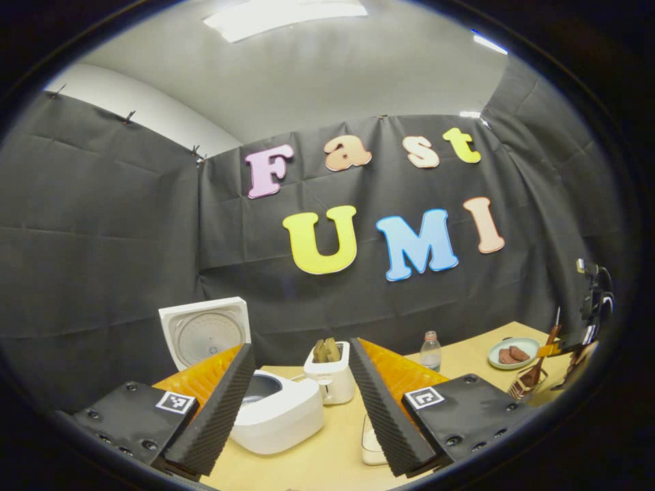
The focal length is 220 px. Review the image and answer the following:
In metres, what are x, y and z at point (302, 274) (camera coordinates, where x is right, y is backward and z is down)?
(-0.112, -0.975, 0.150)

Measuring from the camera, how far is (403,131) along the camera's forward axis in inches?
41.77

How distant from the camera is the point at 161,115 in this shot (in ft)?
4.52

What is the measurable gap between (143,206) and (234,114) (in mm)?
2365

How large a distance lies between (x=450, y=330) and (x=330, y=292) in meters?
0.59

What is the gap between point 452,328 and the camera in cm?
78.7

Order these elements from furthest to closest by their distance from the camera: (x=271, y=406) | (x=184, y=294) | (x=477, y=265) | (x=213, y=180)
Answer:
1. (x=213, y=180)
2. (x=184, y=294)
3. (x=477, y=265)
4. (x=271, y=406)

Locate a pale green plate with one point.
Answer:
(513, 352)

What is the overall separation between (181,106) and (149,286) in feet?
8.30

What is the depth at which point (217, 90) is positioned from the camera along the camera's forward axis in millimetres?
1712

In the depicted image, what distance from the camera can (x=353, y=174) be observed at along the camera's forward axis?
1049 mm

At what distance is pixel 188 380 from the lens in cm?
7.3

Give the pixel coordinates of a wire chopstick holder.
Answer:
[522,387]

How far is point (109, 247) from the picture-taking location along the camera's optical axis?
0.54 metres

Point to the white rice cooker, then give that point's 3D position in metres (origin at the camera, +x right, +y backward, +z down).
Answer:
(277, 412), at (-0.073, -0.268, 0.335)

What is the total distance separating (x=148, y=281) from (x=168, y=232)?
32.6 centimetres

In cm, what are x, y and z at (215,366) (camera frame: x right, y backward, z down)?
(-6.2, -9.6, 8.1)

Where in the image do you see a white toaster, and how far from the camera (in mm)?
[331, 378], 500 mm

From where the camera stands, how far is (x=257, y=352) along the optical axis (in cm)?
93.0

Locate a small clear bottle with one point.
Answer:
[430, 351]

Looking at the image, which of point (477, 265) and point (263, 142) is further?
point (263, 142)
